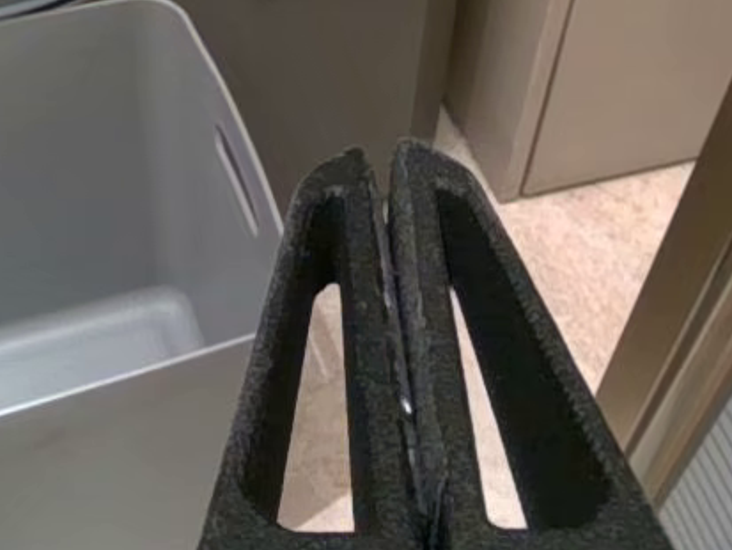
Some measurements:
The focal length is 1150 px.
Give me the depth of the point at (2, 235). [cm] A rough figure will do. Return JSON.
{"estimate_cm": 76}
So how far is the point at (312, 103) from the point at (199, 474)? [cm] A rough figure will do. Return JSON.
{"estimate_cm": 29}
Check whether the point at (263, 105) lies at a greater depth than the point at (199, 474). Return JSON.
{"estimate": true}
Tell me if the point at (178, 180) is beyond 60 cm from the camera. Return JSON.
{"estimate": true}
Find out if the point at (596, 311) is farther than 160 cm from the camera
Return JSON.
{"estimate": false}
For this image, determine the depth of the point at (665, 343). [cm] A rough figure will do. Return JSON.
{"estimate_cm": 53}
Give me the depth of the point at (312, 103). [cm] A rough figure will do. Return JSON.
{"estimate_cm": 80}
